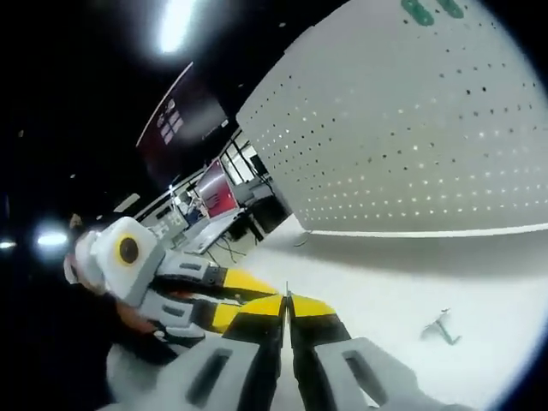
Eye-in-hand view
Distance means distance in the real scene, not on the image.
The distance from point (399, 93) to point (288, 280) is 380 millimetres.
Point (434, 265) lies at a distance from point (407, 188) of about 123 millimetres.
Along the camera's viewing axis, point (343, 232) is 404 millimetres out.
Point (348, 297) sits 239 millimetres from the camera.
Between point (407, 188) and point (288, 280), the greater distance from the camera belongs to point (288, 280).
